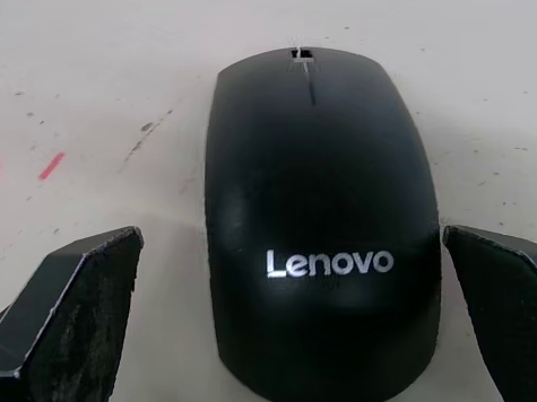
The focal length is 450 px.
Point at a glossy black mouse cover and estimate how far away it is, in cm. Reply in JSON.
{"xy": [321, 211], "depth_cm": 9.6}
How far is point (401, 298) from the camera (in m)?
0.09
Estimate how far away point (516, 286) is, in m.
0.07
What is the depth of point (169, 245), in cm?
12.3
